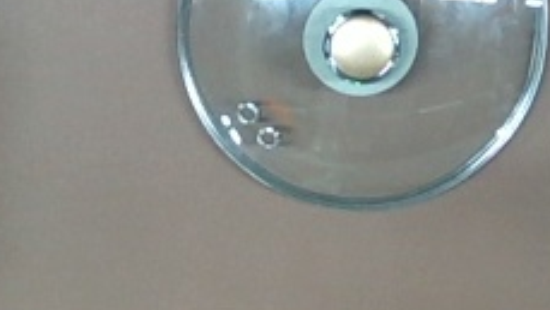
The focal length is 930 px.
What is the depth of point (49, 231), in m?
0.648
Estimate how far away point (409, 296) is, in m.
0.646
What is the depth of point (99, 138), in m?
0.634
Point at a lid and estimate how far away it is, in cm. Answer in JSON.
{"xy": [361, 3], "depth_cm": 56.4}
